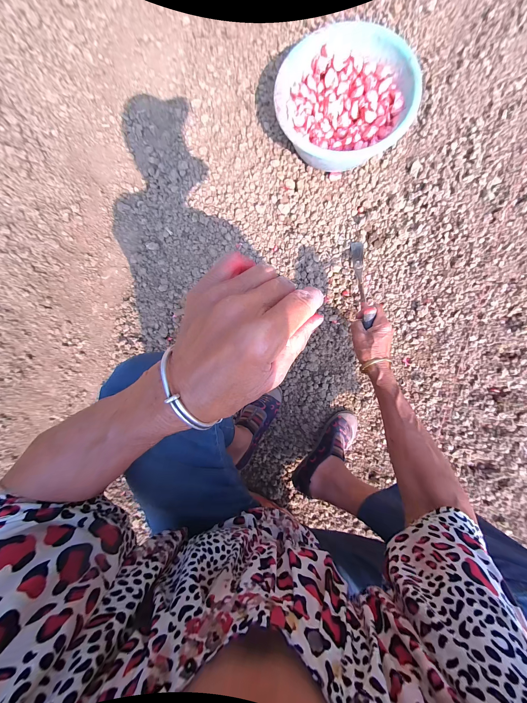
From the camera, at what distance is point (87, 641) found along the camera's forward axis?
15.1cm

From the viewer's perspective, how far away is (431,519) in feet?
0.880

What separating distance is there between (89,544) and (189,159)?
2.784 ft

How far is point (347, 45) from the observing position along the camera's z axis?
0.535 meters

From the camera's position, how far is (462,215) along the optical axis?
59.8cm

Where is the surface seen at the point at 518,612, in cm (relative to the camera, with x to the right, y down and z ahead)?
(22.3, 22.8, 19.8)

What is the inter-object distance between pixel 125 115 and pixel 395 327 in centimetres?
103.0

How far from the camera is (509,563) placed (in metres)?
0.288

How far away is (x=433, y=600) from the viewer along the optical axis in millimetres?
201

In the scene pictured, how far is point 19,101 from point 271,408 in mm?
1145

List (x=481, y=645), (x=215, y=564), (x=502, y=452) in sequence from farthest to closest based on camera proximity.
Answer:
(x=502, y=452) → (x=215, y=564) → (x=481, y=645)

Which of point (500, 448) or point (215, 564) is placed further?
point (500, 448)

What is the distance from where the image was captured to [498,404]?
0.590 metres

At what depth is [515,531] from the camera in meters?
0.599

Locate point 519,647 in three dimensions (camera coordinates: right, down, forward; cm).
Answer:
(18.8, 21.7, 16.6)

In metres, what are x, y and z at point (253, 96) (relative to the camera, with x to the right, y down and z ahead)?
(-0.027, -0.714, 0.634)

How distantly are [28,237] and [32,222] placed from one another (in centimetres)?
4.7

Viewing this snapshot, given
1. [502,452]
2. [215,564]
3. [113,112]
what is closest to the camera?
[215,564]

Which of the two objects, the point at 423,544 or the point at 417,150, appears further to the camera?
the point at 417,150

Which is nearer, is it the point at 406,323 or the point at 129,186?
the point at 406,323

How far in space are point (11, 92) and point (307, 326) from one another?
1.174 metres

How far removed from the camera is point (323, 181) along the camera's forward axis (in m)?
0.625

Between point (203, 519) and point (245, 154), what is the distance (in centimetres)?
84.9
